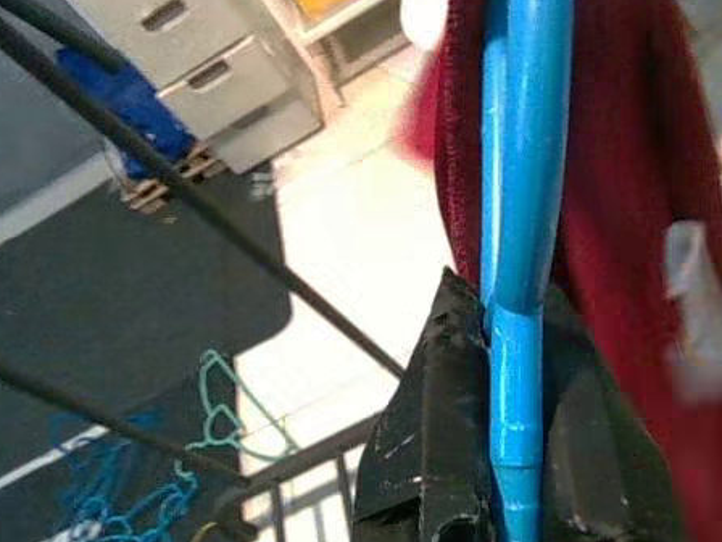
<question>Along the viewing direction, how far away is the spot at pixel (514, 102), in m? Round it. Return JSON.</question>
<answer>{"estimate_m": 0.07}</answer>
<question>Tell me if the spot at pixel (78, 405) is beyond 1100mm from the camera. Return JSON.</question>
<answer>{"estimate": false}</answer>
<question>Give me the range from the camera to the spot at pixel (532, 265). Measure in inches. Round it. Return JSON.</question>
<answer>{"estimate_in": 3}</answer>
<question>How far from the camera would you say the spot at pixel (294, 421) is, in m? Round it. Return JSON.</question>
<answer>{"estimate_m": 1.14}</answer>
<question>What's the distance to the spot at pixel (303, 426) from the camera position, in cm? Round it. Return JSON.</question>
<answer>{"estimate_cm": 113}</answer>
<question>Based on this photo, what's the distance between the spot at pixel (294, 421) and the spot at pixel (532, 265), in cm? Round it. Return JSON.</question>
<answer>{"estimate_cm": 111}</answer>
